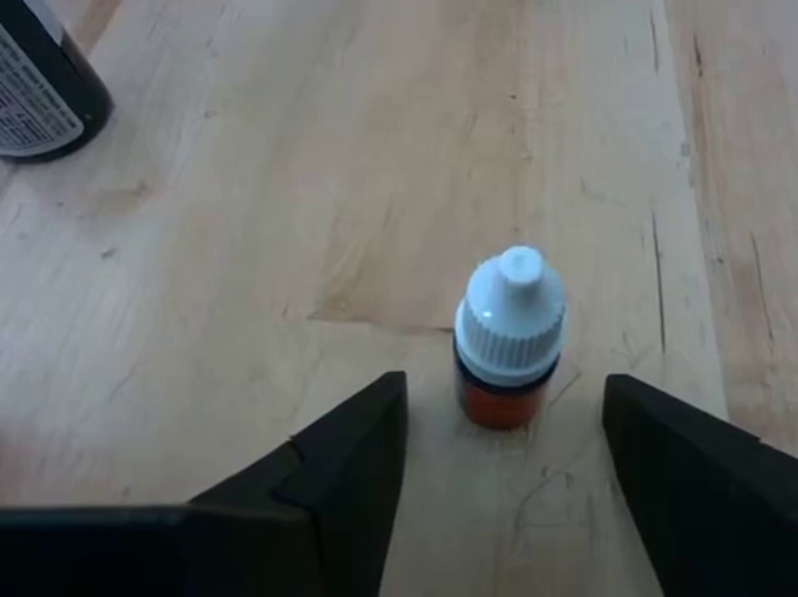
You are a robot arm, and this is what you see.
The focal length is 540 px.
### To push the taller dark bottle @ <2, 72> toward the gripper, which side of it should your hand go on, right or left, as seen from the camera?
left

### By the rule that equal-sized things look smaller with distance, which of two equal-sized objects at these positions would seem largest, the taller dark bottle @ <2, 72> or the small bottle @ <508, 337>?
the small bottle

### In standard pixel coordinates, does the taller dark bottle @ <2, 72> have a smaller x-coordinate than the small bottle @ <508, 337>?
yes

